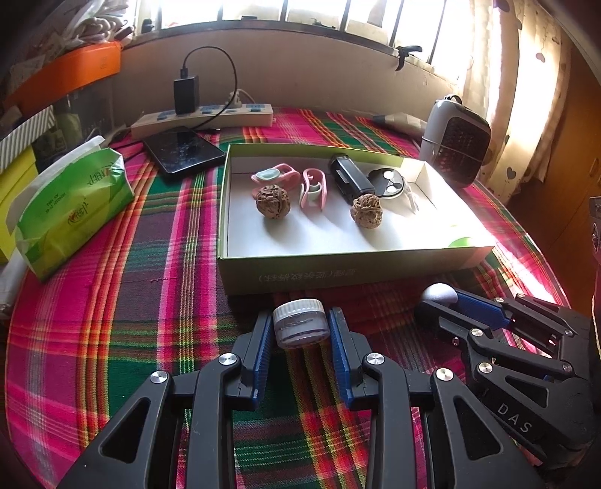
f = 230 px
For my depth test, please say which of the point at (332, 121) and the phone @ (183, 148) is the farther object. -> point at (332, 121)
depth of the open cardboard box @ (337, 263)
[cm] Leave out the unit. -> 12.9
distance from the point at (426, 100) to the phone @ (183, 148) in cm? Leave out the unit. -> 65.7
